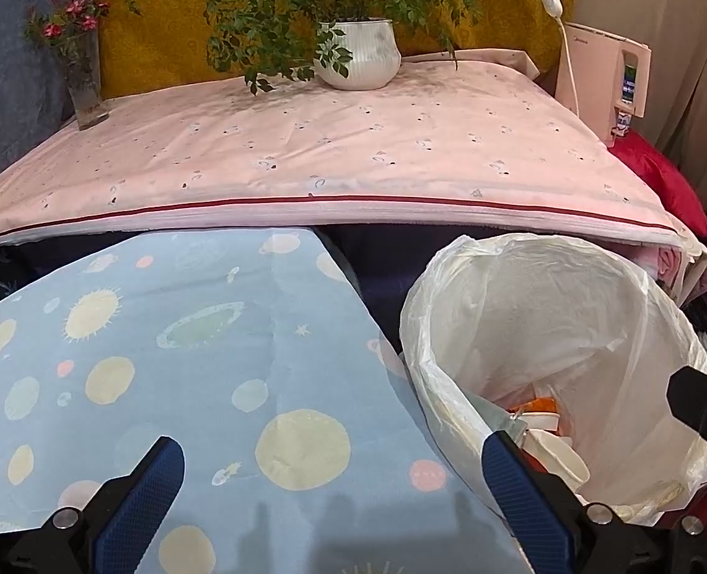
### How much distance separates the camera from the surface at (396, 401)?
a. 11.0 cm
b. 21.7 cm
b

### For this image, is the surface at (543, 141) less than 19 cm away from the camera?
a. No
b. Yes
a

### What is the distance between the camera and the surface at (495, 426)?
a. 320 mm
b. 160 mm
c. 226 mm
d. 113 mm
a

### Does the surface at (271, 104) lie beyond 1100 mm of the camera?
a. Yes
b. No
b

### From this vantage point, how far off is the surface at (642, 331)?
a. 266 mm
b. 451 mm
a

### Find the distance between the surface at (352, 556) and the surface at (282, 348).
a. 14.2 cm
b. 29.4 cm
a

